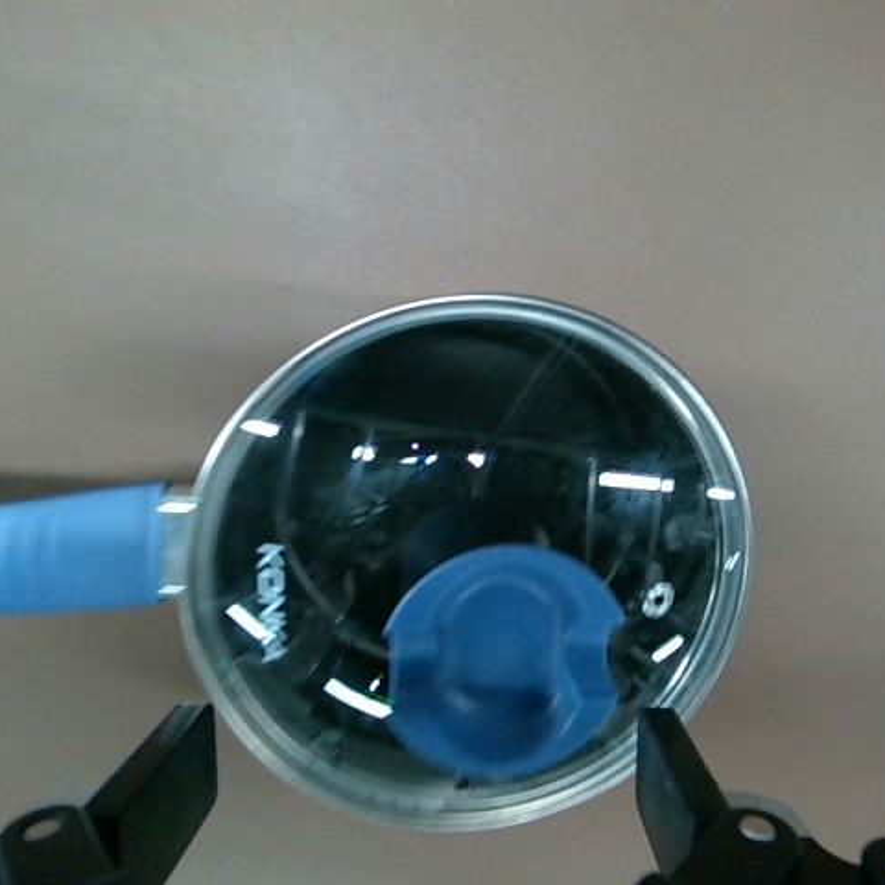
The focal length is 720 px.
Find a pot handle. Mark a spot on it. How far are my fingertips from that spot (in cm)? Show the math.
Where the fingertips would meet: at (429, 720), depth ~ 16.4 cm
Pot handle: at (76, 552), depth ~ 20.3 cm
Ahead = object depth - fingertip depth = 20.3 - 16.4 = 3.9 cm
Right of the fingertips ~ -10.4 cm
Down from the fingertips ~ -3.3 cm
Total distance = sqrt(ahead**2 + right**2 + down**2) = sqrt(3.9**2 + (-10.4)**2 + (-3.3)**2) = 11.6 cm
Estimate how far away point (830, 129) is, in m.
0.284
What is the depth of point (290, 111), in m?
0.258
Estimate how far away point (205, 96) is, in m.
0.253
